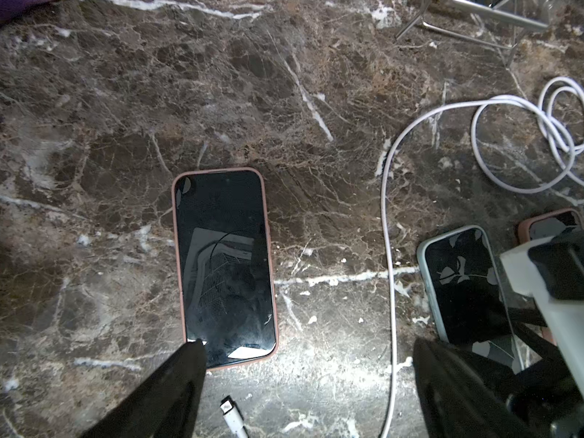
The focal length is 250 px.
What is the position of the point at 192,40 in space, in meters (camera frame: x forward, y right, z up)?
(0.224, -0.089, 0.151)

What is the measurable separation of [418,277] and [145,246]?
0.25 m

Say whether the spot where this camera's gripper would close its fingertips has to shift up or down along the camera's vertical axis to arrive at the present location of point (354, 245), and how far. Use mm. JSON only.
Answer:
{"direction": "up", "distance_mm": 25}

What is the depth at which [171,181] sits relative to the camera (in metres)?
0.21

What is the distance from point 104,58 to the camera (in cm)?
21.6

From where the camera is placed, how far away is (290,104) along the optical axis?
0.23 metres

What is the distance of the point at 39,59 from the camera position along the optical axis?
210 millimetres

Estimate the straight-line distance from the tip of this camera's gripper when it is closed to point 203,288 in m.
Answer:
0.13

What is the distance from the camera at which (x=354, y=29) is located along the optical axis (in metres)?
0.24

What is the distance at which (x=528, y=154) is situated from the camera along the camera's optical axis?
256 mm

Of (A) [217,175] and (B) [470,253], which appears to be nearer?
(A) [217,175]

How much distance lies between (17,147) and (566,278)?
37.9 cm

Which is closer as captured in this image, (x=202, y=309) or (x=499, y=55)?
(x=202, y=309)

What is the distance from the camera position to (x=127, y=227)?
0.687 feet

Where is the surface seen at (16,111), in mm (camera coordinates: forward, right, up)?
(207, -216, 80)

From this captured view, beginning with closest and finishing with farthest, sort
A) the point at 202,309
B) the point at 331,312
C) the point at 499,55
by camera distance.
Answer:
the point at 202,309 < the point at 331,312 < the point at 499,55

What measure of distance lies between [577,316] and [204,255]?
236 millimetres

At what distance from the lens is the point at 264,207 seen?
21.0cm

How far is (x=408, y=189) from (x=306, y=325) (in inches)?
6.19

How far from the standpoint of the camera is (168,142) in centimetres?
21.7

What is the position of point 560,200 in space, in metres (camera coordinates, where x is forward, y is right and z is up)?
(0.256, 0.305, 0.019)

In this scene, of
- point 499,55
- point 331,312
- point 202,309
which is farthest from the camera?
point 499,55

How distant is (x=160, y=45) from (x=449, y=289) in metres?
0.34

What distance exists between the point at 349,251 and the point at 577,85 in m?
0.33

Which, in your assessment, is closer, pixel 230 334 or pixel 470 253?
pixel 230 334

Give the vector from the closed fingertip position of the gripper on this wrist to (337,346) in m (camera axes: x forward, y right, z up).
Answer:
(0.125, 0.035, -0.059)

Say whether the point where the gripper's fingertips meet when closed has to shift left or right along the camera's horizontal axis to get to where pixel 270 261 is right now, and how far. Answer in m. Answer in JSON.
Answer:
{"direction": "left", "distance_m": 0.024}
